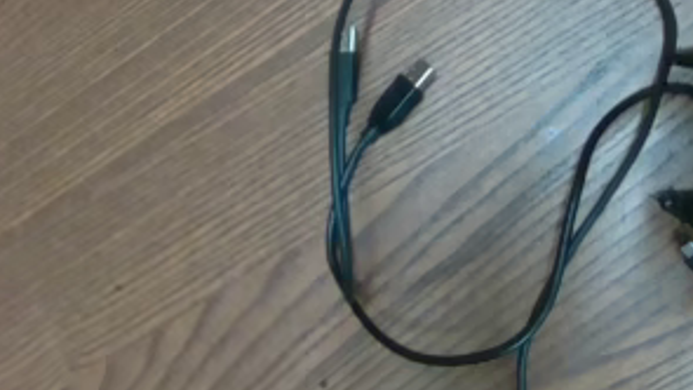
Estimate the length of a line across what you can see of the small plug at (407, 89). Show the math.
Real size ≈ 4.2 cm
Endpoints: (374, 128), (429, 64)
Size in the image = √((429 − 374)² + (128 − 64)²) = 84 px
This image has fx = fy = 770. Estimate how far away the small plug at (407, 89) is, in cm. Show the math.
Distance from the camera = focal length × real size ÷ size in the image = 770 × 4.2 ÷ 84 = 38.5 cm
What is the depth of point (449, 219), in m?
0.376
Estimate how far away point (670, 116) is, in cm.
36.3
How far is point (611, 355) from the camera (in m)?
0.360
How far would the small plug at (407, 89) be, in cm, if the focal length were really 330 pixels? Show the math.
Distance from the camera = focal length × real size ÷ size in the image = 330 × 4.2 ÷ 84 = 16.5 cm
